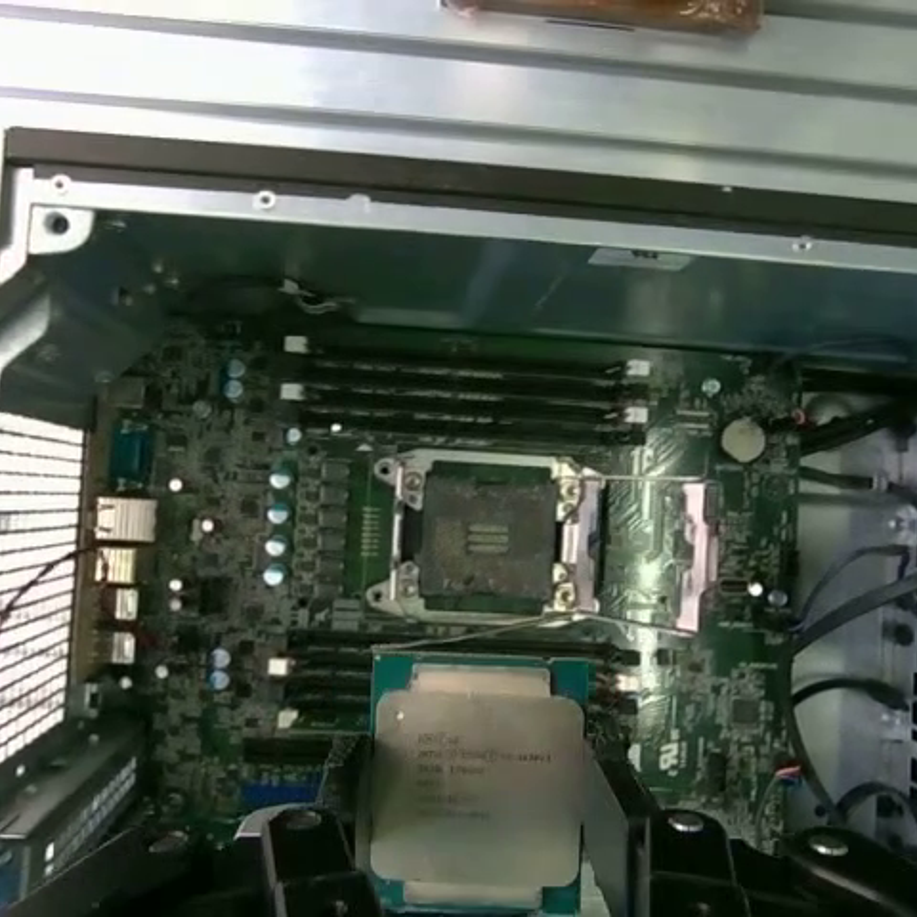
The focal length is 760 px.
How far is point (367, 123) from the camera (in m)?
0.36
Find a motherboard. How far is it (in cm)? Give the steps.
Location: (365, 488)
Edges: (137, 578), (792, 576)
Size in pixels = sqrt((792 - 137)^2 + (578 - 576)^2) = 655 px
Actual size: about 28.9 cm
Depth = focal length * actual size / size in pixels = 760 * 28.9 / 655 = 33.5 cm
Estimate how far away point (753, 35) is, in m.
0.37
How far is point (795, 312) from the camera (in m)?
0.26
